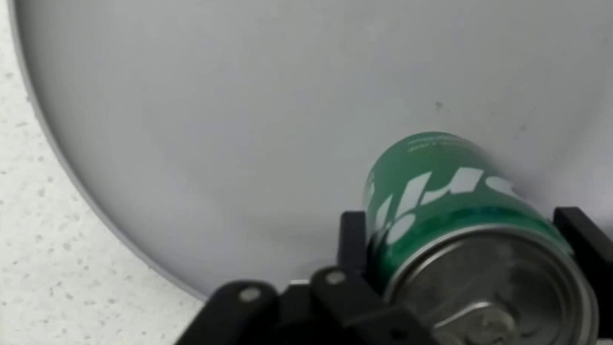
the surface at x=76, y=163 depth from viewpoint:
9.1 inches
nearer to lens (the surface at x=341, y=37 / the green can near x=435, y=176):
the green can near x=435, y=176
the surface at x=120, y=125 distance from lens:
9.1 inches
